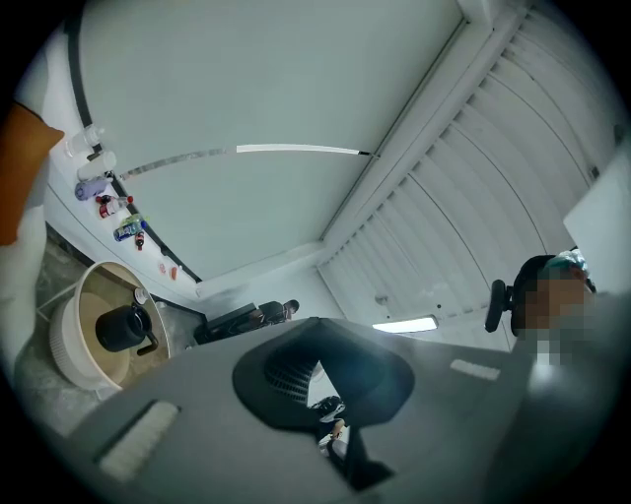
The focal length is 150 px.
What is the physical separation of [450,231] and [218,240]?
2.440 metres

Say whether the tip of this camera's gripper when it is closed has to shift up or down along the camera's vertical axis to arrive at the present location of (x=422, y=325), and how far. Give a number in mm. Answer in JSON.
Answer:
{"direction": "down", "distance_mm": 912}

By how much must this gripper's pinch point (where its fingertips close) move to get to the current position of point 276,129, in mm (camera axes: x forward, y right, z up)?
(626, -257, 774)

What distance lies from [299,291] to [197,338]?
7.060ft

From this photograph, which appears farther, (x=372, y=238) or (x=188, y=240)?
(x=372, y=238)

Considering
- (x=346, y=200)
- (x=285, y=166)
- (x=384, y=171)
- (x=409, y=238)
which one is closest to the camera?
(x=285, y=166)

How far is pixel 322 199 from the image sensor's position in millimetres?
1706

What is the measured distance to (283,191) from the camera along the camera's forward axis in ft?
4.118

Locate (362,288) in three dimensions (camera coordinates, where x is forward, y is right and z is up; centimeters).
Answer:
(285.7, 88.7, -80.7)

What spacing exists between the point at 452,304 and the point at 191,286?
11.003 feet

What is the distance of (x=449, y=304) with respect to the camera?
1.515 meters

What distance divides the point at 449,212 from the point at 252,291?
3.295 m

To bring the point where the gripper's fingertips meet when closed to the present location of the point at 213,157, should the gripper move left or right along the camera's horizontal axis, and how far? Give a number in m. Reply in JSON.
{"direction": "left", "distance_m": 0.606}

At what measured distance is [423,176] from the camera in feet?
4.511

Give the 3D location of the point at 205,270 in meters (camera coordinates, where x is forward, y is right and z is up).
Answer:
(1.569, -1.385, -0.265)

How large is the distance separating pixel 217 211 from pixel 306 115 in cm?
93.0

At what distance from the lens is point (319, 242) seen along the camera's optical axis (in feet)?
9.294

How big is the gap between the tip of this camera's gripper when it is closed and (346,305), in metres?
3.574

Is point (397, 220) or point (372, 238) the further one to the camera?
point (372, 238)

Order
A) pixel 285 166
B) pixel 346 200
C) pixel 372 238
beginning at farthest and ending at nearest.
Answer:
pixel 372 238 → pixel 346 200 → pixel 285 166

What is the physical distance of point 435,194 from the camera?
1341mm

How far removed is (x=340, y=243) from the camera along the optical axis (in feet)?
9.110

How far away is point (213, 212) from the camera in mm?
994

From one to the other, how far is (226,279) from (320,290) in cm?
216.4

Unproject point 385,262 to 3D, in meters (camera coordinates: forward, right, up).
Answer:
(2.220, 1.054, -0.214)

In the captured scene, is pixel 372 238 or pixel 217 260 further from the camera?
pixel 372 238

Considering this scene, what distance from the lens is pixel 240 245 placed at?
1.584m
